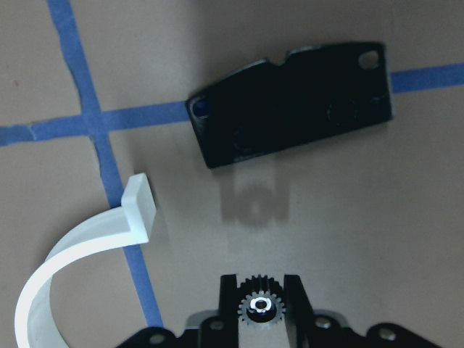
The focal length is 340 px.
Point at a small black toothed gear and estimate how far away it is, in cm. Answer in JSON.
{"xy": [262, 307], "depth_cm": 13.6}
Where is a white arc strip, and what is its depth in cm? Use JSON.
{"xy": [126, 225], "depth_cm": 16.1}
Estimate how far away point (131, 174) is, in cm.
17.1
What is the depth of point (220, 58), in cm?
15.0
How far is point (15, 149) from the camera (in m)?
0.166
